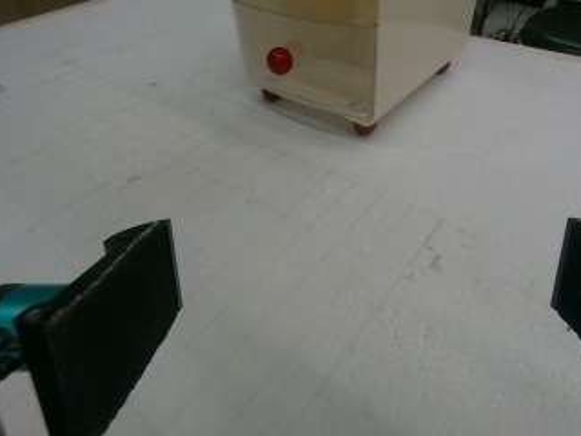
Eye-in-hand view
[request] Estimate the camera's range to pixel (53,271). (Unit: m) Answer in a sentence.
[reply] Pixel (53,271) has a depth from the camera of 0.214 m.
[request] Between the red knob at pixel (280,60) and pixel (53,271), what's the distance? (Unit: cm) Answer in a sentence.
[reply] The segment joining the red knob at pixel (280,60) and pixel (53,271) has a length of 17.8 cm.
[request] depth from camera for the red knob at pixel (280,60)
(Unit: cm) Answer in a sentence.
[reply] The distance from the camera to the red knob at pixel (280,60) is 25.4 cm.
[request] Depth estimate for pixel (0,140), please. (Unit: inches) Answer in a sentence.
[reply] Pixel (0,140) lies at roughly 12.6 in from the camera.
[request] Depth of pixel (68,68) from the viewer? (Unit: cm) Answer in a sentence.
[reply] In camera coordinates, pixel (68,68) has a depth of 41.9 cm.
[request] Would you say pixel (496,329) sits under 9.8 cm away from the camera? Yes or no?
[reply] No.
